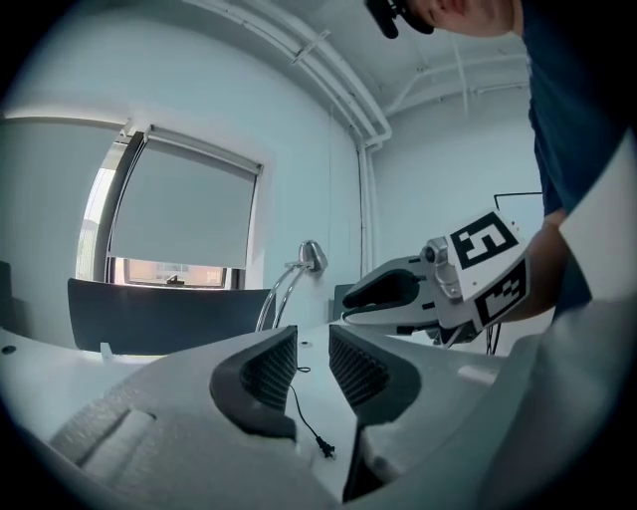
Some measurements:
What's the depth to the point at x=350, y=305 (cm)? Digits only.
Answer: 18.7
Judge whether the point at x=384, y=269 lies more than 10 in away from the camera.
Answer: Nope.
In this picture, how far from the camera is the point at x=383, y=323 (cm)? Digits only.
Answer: 13.0
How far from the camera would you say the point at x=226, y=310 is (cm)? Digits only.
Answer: 50.5
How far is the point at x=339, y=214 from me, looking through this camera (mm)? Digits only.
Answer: 1279
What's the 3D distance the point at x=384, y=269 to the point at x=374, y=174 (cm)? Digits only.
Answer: 205.6
